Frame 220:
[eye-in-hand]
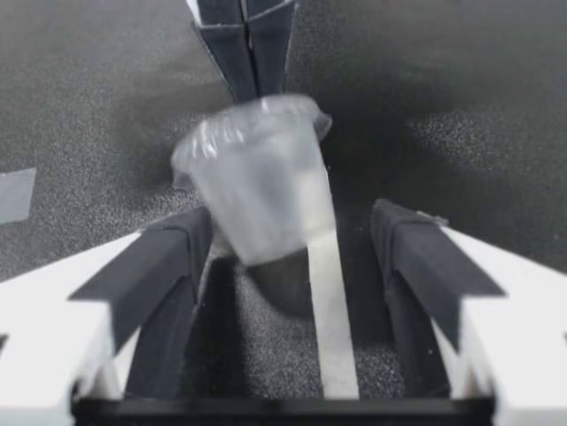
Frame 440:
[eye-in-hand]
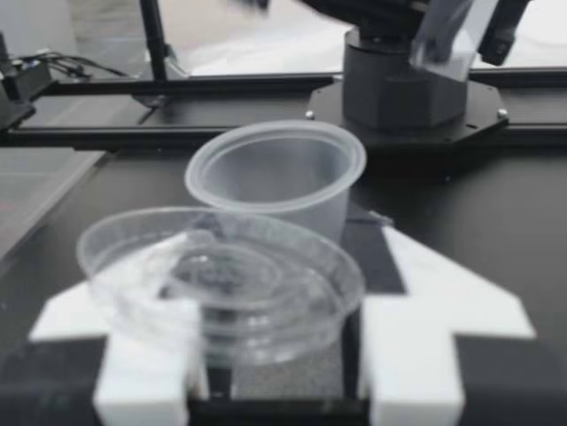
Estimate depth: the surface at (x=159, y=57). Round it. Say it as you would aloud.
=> seventy-six centimetres
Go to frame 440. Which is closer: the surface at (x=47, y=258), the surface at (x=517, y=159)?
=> the surface at (x=47, y=258)
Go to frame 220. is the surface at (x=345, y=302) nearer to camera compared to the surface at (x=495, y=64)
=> yes
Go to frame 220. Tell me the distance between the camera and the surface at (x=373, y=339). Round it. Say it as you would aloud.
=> fourteen centimetres
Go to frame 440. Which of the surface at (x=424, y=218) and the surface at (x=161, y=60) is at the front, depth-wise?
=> the surface at (x=424, y=218)
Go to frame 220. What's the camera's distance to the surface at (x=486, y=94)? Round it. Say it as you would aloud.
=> eighteen centimetres
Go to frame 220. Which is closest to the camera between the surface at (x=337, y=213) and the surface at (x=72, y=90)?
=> the surface at (x=337, y=213)
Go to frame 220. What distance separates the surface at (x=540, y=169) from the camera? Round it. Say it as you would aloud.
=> sixteen centimetres
